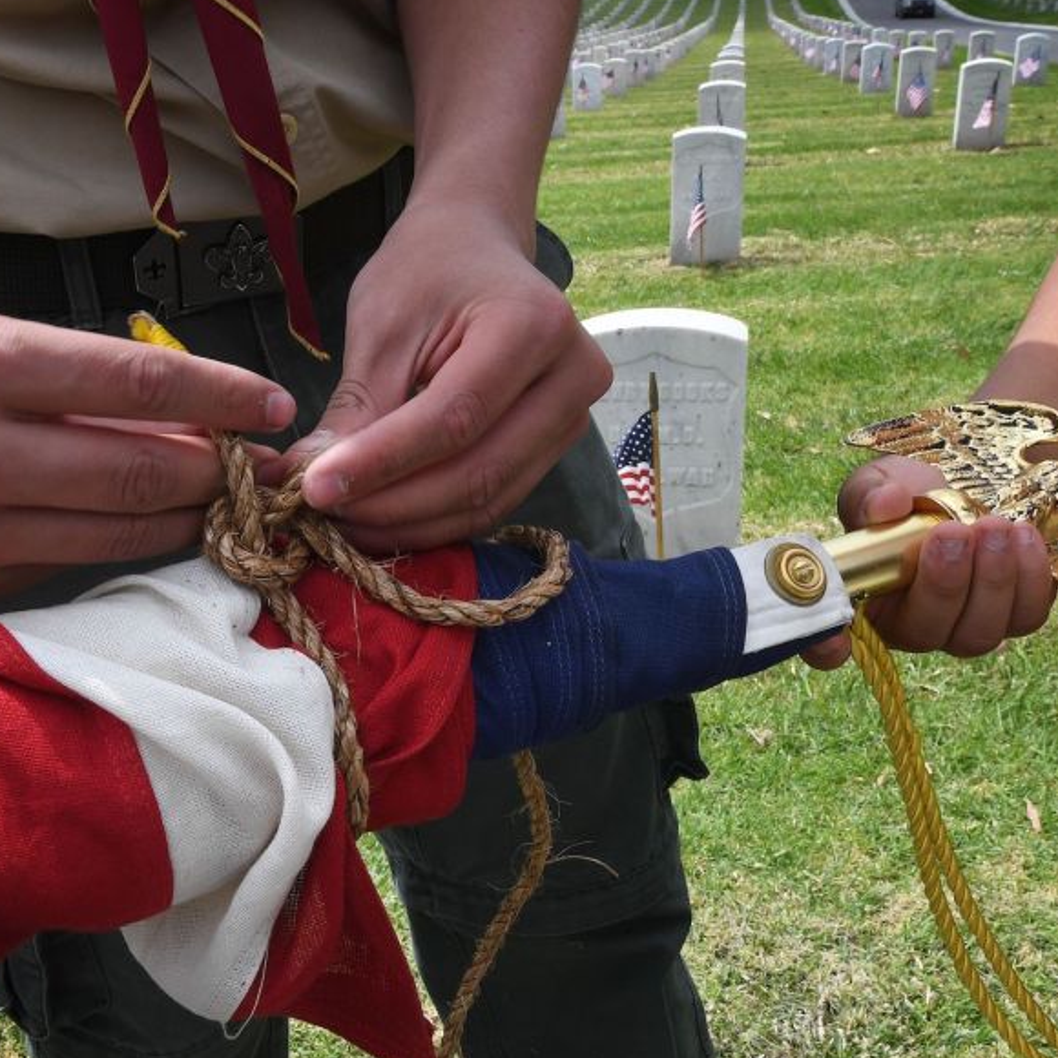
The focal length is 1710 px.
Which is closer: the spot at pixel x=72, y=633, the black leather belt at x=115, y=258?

the spot at pixel x=72, y=633

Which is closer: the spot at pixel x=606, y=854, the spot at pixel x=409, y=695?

the spot at pixel x=409, y=695

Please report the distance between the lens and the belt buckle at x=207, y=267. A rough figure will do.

29 in

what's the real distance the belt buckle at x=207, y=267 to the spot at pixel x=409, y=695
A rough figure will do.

9 in

